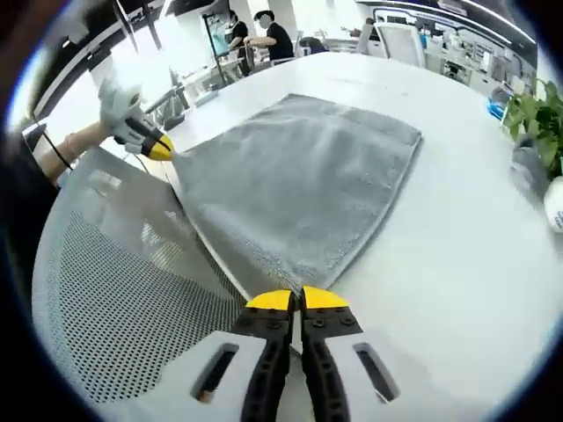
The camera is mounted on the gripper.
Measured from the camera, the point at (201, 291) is 16.8 cm away.
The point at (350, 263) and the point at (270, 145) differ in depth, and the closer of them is the point at (350, 263).
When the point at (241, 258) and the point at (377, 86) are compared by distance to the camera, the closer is the point at (241, 258).
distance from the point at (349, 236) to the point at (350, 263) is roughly 2.8 cm
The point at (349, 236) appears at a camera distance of 18.5 cm.
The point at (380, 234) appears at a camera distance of 18.3 cm.
